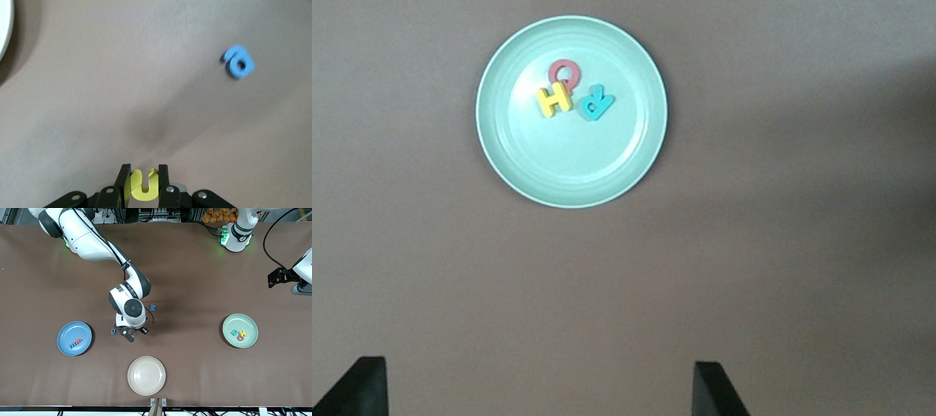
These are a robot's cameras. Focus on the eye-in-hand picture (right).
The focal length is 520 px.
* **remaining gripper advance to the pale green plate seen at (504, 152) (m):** 0.409
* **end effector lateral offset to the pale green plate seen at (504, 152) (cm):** 6.6 left
